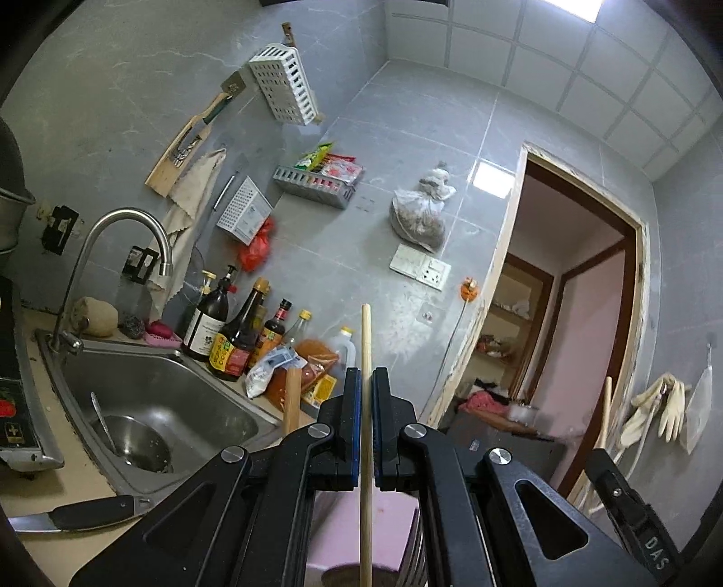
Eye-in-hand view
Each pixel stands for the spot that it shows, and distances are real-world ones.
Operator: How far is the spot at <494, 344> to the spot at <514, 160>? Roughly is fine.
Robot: Close to 1502 millimetres.
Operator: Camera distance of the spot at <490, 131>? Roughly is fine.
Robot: Estimated at 890 millimetres.
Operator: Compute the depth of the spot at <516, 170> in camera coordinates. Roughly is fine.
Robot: About 852 millimetres.
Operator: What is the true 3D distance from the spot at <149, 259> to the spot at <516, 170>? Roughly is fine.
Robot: Around 1195 millimetres.
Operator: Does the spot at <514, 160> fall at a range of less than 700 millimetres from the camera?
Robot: No.
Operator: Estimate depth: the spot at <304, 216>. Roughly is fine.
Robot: Looks like 887 millimetres.
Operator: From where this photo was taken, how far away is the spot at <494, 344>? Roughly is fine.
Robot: Roughly 1996 millimetres.
